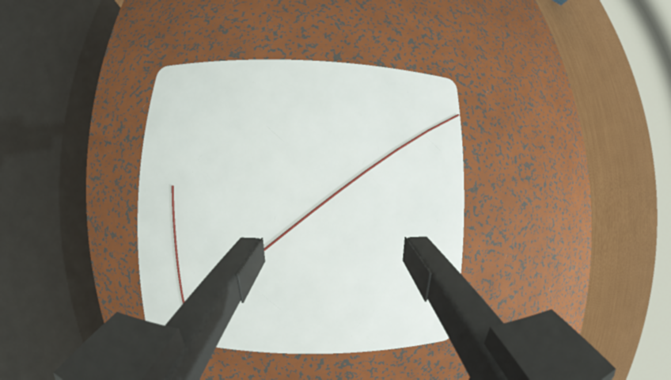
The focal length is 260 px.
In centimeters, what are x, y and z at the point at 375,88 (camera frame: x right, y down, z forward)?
(4.9, -12.5, 30.6)

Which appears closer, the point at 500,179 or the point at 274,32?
the point at 274,32

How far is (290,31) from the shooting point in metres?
0.300

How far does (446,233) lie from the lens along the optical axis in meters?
0.304

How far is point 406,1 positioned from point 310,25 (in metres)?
0.161

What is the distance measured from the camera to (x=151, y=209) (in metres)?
0.265

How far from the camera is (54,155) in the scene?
31.5 cm

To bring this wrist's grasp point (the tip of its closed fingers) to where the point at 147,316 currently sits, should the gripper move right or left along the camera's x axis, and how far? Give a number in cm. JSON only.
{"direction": "left", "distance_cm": 24.2}

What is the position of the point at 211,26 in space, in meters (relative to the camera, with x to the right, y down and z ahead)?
(-0.171, -0.225, 0.288)

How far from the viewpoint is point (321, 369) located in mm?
275

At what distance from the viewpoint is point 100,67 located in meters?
0.433

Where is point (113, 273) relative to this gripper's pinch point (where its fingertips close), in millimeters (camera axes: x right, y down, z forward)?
(-294, 81, 125)

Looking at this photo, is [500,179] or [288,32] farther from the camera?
[500,179]

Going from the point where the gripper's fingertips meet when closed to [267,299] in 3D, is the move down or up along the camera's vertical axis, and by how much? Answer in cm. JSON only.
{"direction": "down", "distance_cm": 9.4}

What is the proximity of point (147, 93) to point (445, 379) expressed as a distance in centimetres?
57.5

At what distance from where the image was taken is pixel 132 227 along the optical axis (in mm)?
260

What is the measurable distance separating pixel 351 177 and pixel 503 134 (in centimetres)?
23.9

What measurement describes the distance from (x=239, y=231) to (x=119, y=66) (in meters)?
0.311

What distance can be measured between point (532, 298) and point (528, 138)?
0.838 ft

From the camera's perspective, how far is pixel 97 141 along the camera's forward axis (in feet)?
0.850

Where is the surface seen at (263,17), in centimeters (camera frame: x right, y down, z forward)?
(-9.8, -23.5, 29.7)

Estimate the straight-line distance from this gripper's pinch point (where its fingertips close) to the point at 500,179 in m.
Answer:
0.305

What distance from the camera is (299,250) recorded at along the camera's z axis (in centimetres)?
28.3

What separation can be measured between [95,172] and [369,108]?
38.1cm
